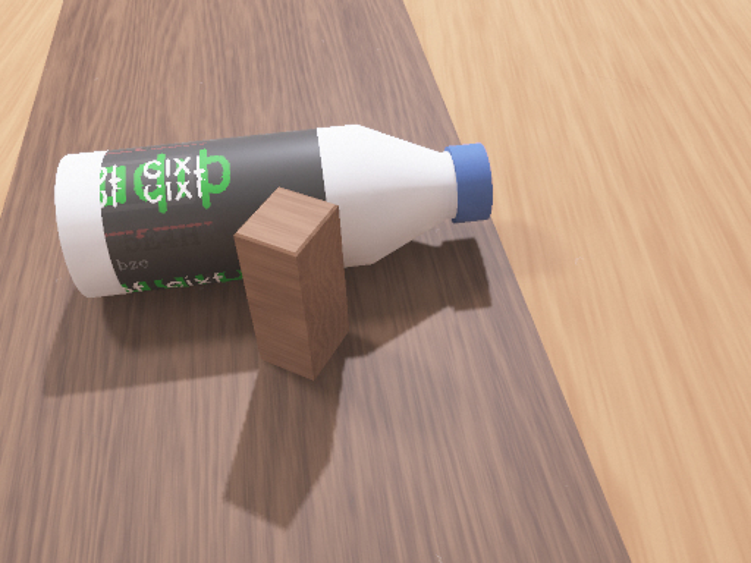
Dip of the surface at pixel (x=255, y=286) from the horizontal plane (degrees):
90
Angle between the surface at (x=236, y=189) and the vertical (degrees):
54
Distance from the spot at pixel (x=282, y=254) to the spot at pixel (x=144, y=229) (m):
0.065
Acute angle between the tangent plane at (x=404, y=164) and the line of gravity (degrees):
57
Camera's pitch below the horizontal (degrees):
46
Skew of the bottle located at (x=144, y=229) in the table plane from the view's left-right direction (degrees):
8
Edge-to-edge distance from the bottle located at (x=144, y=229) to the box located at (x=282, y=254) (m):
0.005
